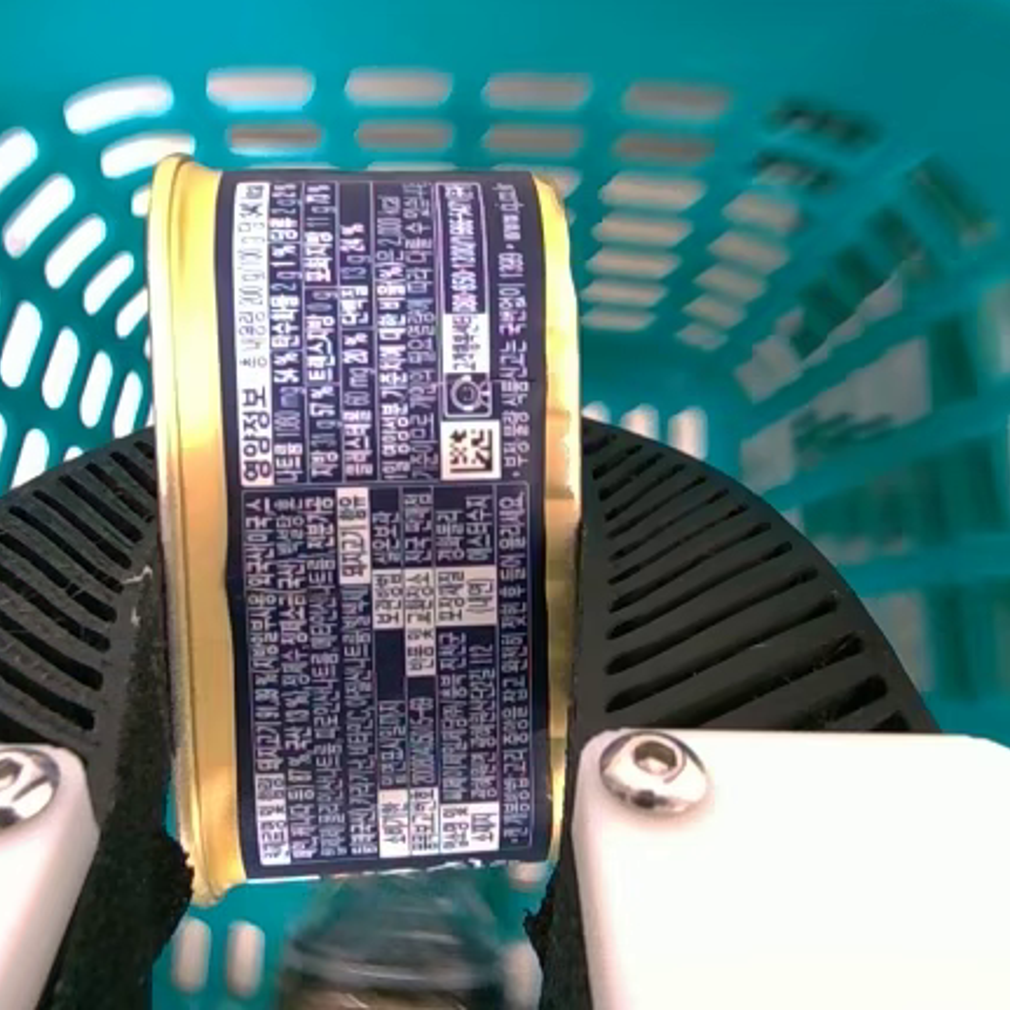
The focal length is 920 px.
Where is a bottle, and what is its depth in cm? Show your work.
Location: (390, 950)
Endpoints: (289, 939), (497, 939)
Span in the image = 497 - 289 = 208 px
Actual span ≈ 5.9 cm
Depth = focal length · actual span / span in the image = 920 · 5.9 / 208 = 26.1 cm
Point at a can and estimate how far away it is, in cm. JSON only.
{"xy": [385, 495], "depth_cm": 10.6}
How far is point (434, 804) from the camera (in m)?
0.110
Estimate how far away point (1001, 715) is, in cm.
18.4
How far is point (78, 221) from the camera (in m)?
0.243
